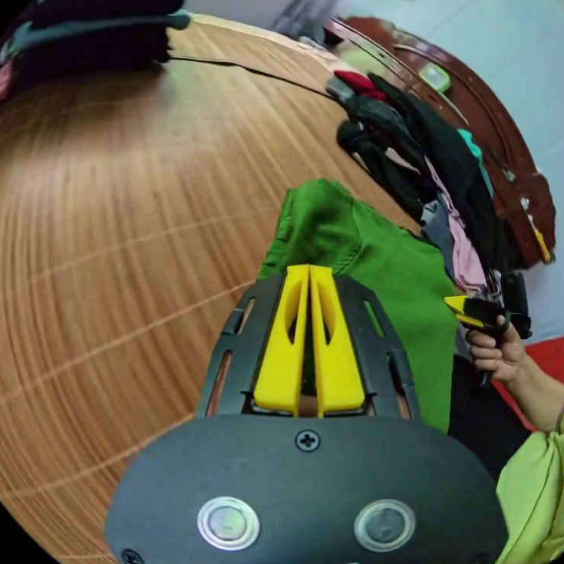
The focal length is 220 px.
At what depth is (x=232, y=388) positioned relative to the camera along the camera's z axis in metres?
0.066

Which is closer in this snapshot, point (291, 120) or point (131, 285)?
point (131, 285)

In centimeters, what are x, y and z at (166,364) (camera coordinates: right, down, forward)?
(-8.9, 6.2, 14.8)

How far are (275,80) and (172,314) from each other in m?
0.645

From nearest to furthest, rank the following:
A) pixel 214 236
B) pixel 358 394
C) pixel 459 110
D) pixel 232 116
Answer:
1. pixel 358 394
2. pixel 214 236
3. pixel 232 116
4. pixel 459 110

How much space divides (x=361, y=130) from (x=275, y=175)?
1.192ft

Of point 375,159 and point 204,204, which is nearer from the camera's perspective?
point 204,204

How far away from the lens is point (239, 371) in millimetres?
71

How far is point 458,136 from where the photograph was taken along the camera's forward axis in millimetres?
483

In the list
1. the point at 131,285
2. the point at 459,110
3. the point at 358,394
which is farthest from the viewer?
the point at 459,110

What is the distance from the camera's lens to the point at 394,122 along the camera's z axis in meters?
0.494

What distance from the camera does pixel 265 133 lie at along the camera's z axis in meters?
0.314

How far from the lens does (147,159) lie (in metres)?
0.200

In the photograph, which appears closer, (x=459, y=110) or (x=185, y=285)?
(x=185, y=285)

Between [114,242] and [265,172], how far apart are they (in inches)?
8.17

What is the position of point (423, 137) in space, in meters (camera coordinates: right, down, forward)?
(0.459, -0.483, 0.519)

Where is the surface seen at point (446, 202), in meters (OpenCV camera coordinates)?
(0.492, -0.238, 0.500)

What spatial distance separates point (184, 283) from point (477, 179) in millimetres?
852

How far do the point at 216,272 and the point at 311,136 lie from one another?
362 millimetres

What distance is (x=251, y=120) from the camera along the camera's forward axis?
314 mm

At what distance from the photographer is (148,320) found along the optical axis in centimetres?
15.3

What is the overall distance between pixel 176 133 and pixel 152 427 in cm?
32.1

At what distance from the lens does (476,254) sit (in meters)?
0.495
